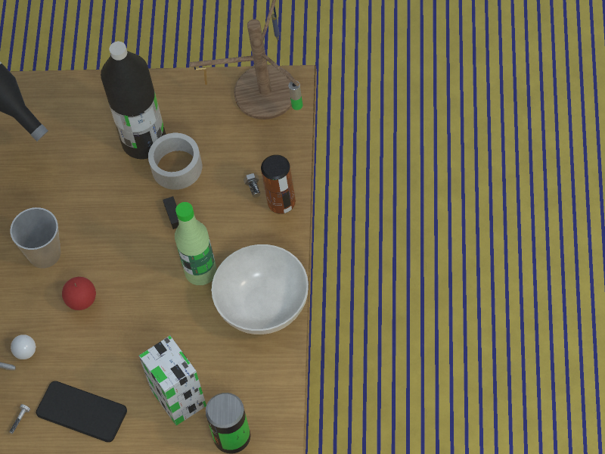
Prompt: From this photo, how wide is the roll of tape (feet)?
Response: 0.3 ft wide.

Prompt: Check whether the width of the phone is under 0.12 ft.
Response: No

Prompt: Measure how far the bottle @ (193, 247) and the phone @ (82, 411) are from each other. [feet]
Response: Straight line: 1.2 ft.

